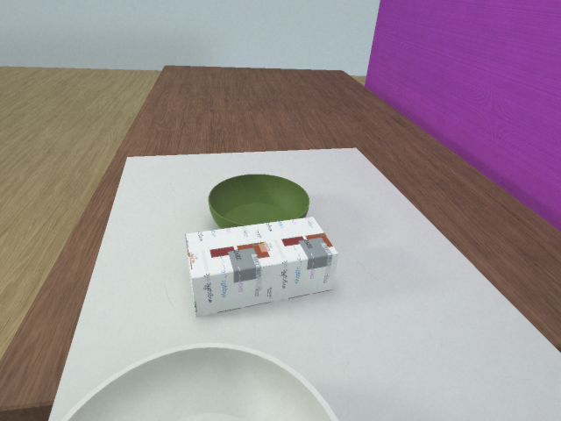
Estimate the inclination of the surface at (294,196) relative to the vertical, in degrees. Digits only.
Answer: 18
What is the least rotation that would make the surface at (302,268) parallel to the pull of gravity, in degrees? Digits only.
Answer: 0
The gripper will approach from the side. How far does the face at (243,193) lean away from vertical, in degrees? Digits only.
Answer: 28
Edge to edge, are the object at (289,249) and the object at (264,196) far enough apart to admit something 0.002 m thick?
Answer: Yes.
